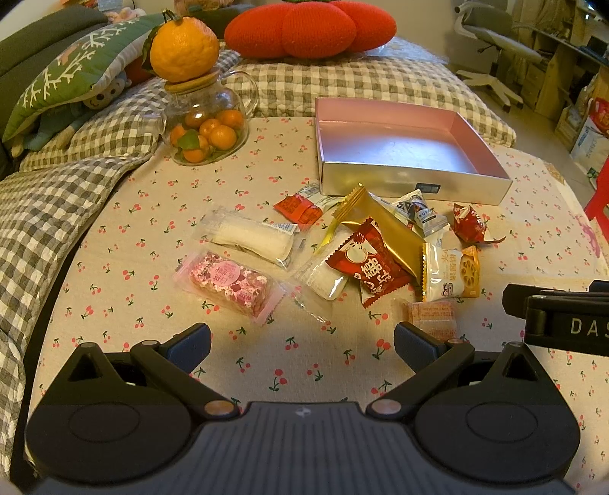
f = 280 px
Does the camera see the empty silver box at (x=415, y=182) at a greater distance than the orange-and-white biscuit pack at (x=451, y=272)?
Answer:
yep
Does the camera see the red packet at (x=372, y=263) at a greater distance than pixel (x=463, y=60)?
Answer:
nope
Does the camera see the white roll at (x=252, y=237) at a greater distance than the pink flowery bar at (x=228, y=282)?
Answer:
yep
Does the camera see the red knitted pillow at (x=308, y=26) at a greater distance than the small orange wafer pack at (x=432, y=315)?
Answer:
yep
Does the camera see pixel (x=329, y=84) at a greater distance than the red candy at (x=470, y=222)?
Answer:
yep
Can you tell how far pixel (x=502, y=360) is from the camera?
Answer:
7.0 centimetres or so.
